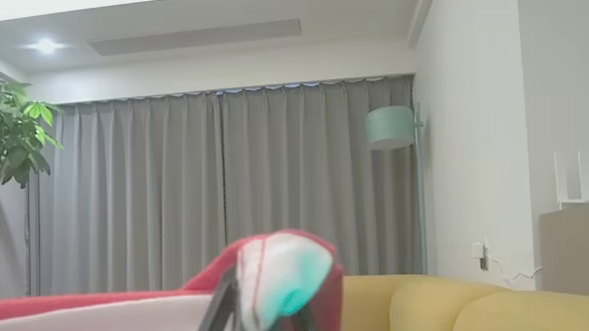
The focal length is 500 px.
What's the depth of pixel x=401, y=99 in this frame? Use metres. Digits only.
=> 3.661
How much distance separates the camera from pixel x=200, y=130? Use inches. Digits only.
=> 146.2
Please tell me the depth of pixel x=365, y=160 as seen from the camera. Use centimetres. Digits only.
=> 358.2
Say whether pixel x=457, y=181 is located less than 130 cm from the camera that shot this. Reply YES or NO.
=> NO
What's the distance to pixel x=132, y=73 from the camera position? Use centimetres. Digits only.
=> 382.9
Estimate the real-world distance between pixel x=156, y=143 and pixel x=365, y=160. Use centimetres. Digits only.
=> 155.5
